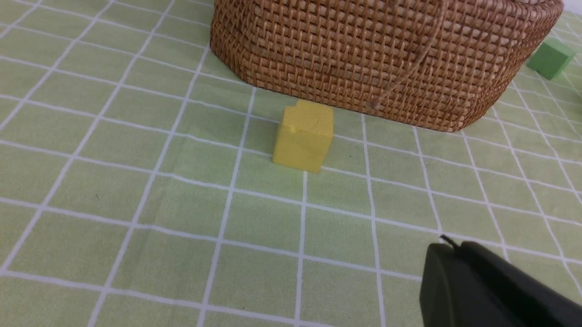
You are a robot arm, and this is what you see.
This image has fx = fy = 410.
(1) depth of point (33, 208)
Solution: about 20.5 cm
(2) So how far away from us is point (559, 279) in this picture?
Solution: about 28.8 cm
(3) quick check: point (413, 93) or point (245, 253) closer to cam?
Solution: point (245, 253)
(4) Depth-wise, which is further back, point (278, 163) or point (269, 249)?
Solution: point (278, 163)
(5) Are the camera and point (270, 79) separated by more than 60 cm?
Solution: no
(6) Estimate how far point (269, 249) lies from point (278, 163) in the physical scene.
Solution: about 7.0 cm
